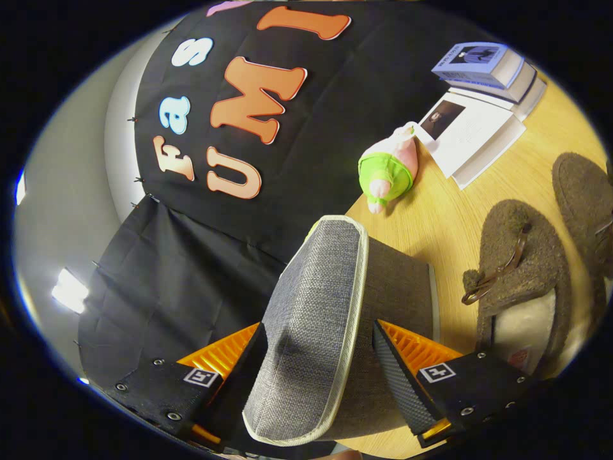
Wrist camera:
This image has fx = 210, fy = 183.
Estimate depth: the green-pink toy at (389, 169). Give it in inches. Answer in a sentence.
It's roughly 13.5 inches from the lens.
What distance separates the spot at (230, 144) from the grey woven lid at (313, 319) in inches? Tell me briefly.
Approximately 33.1 inches.
How much more remote from the camera is the spot at (209, 204) than the grey woven lid at (313, 319) in inches? Answer in a sentence.
The spot at (209, 204) is farther by 37.6 inches.
Determine whether the spot at (366, 327) is positioned farther from the camera than the yellow wood-grain tabletop at (447, 217). (Y/N)
N.
Need to know if the spot at (389, 187) is further from the camera than the spot at (307, 229). (Y/N)
N.
I'd like the distance from the camera to the spot at (403, 259). Give it in inches. Answer in a sentence.
It's about 8.7 inches away.
Say whether the spot at (465, 236) is located less than 16 inches from the camera that shot this. (Y/N)
Y.
From this vantage point, how far off is the spot at (230, 144) in inches? Answer in a sentence.
It's 29.6 inches away.
